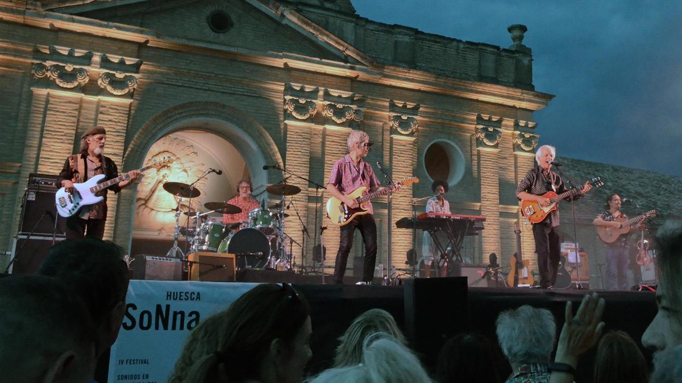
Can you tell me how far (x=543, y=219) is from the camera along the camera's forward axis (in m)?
8.44

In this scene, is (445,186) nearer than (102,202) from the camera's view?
No

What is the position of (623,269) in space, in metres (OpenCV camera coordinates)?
(6.07, 1.69, 11.73)

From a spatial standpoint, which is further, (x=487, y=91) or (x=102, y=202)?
(x=487, y=91)

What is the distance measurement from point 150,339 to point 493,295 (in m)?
3.67

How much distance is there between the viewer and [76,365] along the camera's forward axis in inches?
49.6

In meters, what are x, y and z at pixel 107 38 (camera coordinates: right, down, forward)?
(-6.67, -4.36, 15.53)

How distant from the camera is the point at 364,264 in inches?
314

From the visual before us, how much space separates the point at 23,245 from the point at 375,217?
33.7 feet

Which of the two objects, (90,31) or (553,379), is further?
(90,31)

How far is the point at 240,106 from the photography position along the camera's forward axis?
16516 millimetres

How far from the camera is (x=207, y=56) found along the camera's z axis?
1634cm

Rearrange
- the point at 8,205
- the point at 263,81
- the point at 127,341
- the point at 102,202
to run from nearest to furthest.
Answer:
the point at 127,341
the point at 102,202
the point at 8,205
the point at 263,81

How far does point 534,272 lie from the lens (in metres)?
18.8

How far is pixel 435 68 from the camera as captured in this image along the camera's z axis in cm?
1953

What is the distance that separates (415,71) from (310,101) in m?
4.00

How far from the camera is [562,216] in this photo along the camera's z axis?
24.1m

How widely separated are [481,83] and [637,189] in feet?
56.3

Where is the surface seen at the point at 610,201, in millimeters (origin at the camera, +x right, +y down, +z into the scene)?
(6001, 228, 12148)

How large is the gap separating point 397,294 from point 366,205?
7.76 ft

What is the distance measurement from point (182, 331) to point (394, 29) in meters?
16.2

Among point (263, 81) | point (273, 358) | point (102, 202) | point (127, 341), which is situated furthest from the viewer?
point (263, 81)

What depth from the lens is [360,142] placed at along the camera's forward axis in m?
8.22
